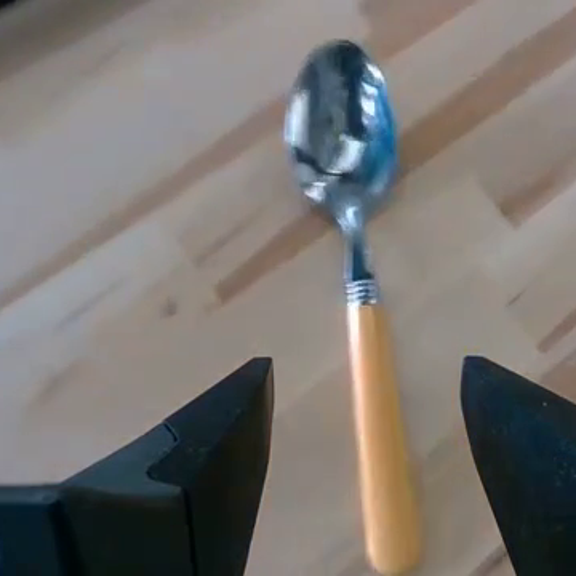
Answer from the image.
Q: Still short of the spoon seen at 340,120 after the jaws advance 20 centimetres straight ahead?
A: no
